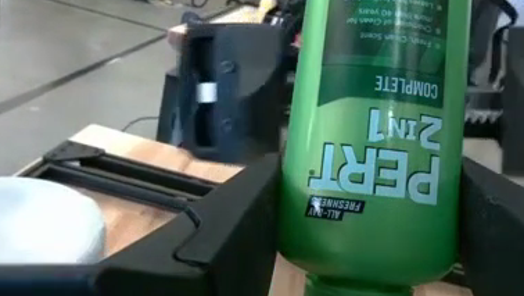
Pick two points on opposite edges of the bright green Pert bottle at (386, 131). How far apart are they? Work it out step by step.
Real size ≈ 3.7 cm
Edges: (289, 126), (461, 136)
Size in the image = √((461 − 289)² + (136 − 126)²) = 172 px
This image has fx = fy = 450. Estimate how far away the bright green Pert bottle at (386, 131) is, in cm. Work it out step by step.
Distance = focal length × real size / size in the image = 450 × 3.7 / 172 = 9.7 cm
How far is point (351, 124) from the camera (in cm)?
9.1
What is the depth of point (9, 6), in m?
4.388
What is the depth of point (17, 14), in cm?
428.3
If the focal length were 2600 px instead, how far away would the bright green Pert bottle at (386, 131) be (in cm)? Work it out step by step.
Distance = focal length × real size / size in the image = 2600 × 3.7 / 172 = 55.9 cm
